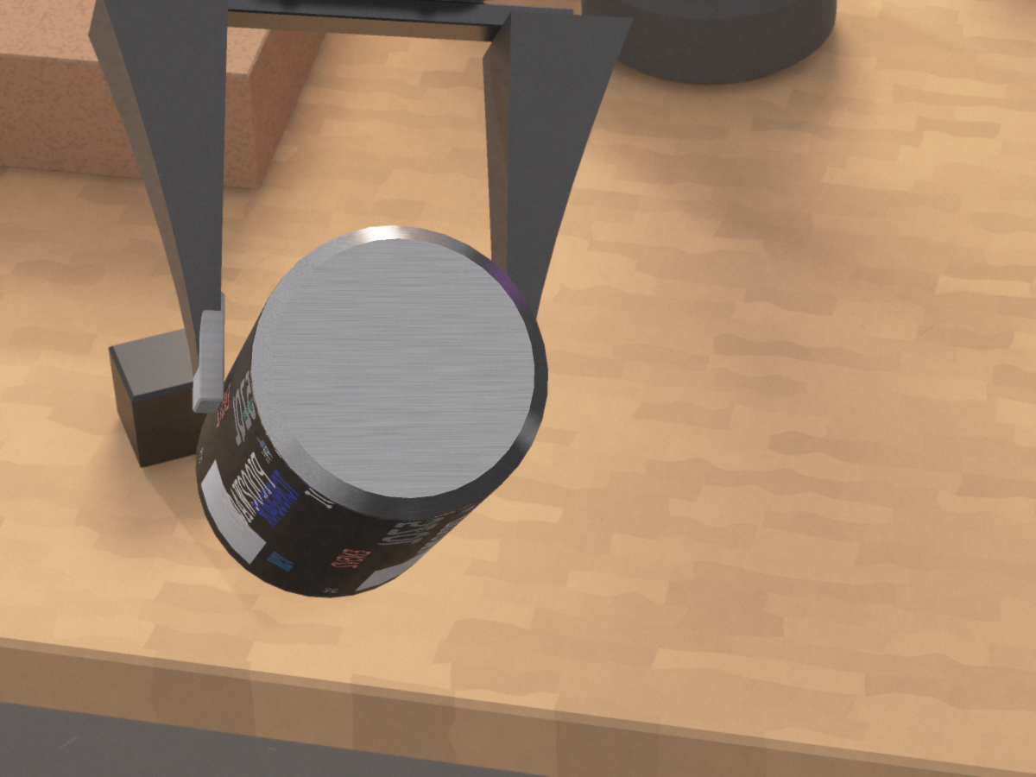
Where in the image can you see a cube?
(156, 396)

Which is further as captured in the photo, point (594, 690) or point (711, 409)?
point (711, 409)

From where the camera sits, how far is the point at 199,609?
0.91 meters

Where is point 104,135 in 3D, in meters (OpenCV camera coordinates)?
(-0.145, -0.089, 1.066)

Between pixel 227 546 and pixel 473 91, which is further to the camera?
pixel 473 91

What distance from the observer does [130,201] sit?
3.510ft

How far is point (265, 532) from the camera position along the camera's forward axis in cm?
71.5

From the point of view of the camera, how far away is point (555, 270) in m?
1.03

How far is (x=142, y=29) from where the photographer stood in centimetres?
71.0

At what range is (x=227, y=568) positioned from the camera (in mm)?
923

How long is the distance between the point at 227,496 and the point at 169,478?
0.23m

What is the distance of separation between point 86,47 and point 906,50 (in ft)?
1.00

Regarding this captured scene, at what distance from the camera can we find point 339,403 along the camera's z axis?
654 millimetres

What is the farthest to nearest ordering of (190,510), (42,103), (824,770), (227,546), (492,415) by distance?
(42,103), (190,510), (824,770), (227,546), (492,415)

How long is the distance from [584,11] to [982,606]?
32.9 centimetres

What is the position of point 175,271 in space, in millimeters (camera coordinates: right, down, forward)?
(-81, -28, 717)

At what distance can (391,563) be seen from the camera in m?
0.72

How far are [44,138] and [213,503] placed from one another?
1.183ft
